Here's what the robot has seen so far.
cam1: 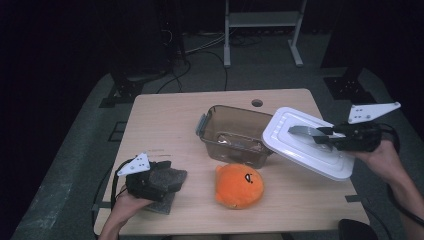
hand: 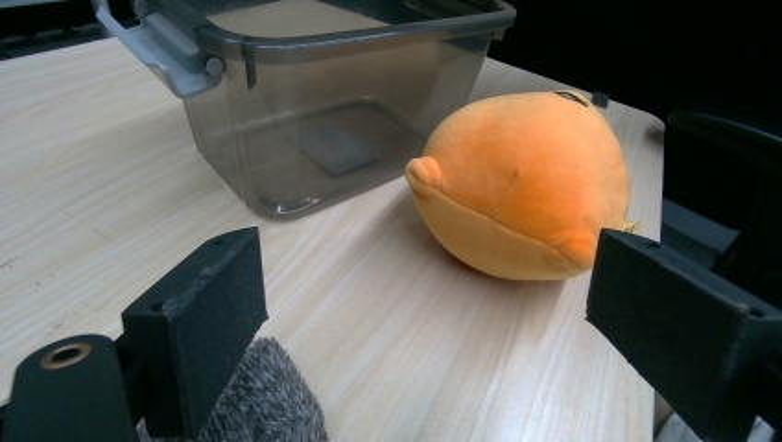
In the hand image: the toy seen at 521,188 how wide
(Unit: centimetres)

13.0 cm.

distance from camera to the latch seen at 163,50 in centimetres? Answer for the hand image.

19.9 cm.

